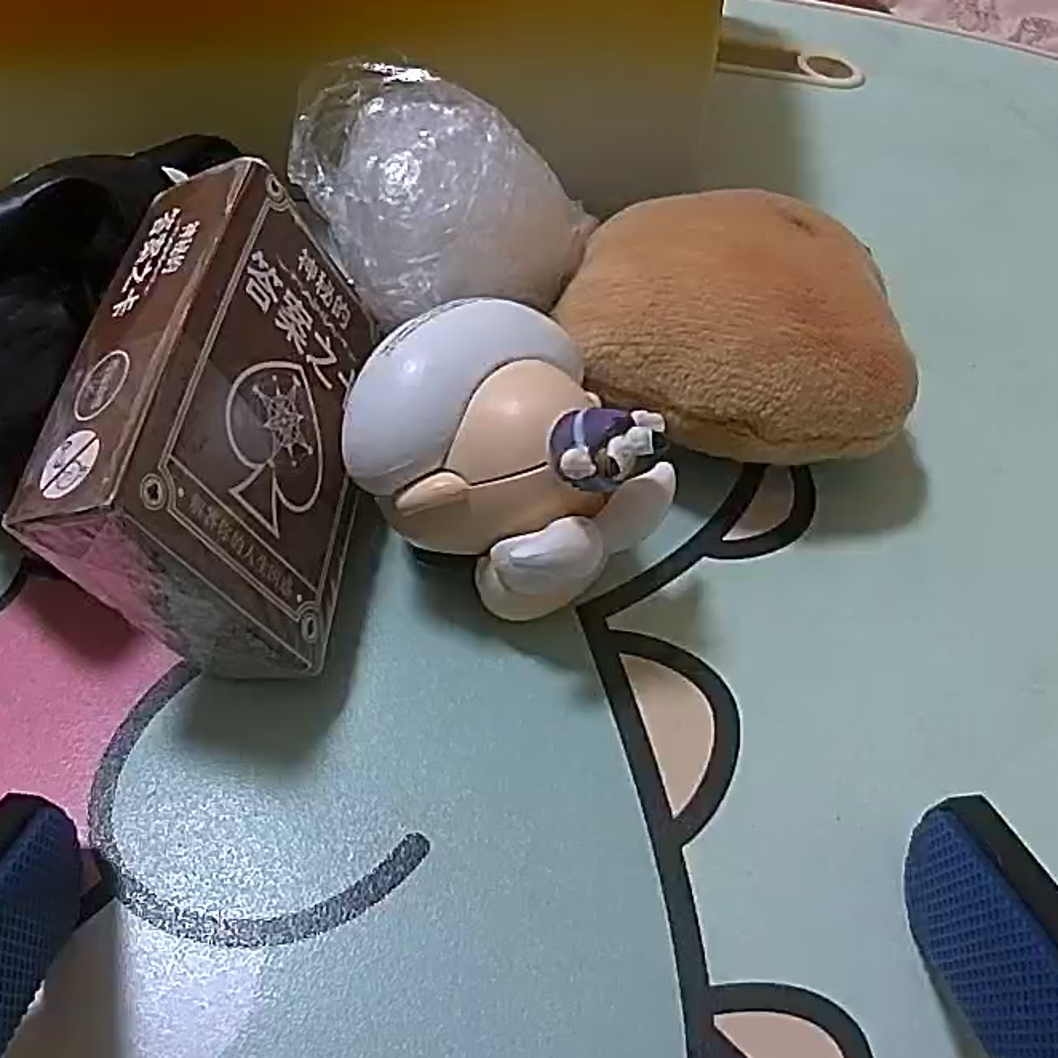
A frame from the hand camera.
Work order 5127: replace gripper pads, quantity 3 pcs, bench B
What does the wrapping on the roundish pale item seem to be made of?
It seems to be made of clear plastic film.
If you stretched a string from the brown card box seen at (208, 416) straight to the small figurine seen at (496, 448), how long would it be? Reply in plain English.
Measured point to point, the brown card box seen at (208, 416) and the small figurine seen at (496, 448) are 1.3 in apart.
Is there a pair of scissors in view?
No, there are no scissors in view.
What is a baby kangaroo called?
A joey
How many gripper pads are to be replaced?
3 pcs
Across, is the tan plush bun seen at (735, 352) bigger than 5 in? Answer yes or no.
No.
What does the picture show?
A group of objects, including a brown box with Chinese writing, a toy figure, a clear-wrapped item and a soft tan plush, sits on a pale green cartoon-printed surface between two blue gripper fingers.
